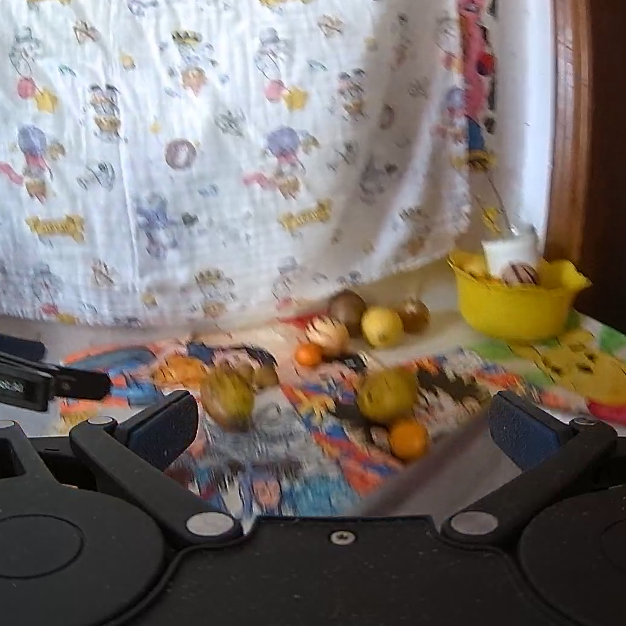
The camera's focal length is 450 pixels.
Q: When the brownish-green fruit near column 225, row 391 and the yellow-green round fruit near column 386, row 396 are slid together sideways, which edge of the brownish-green fruit near column 225, row 391 makes contact, right or left?
A: Right.
Q: In a selfie-style mirrored version of this photo, is the yellow bowl near column 520, row 315 on the right side?
A: No.
Q: Hit the yellow bowl near column 520, row 315 sideways toward the nearest side edge of the frame. Which way is that, right or left?
A: Right.
Q: Looking through the back of a transparency of this image, is the yellow-green round fruit near column 386, row 396 on the left or right of the brownish-green fruit near column 225, row 391?
A: Left.
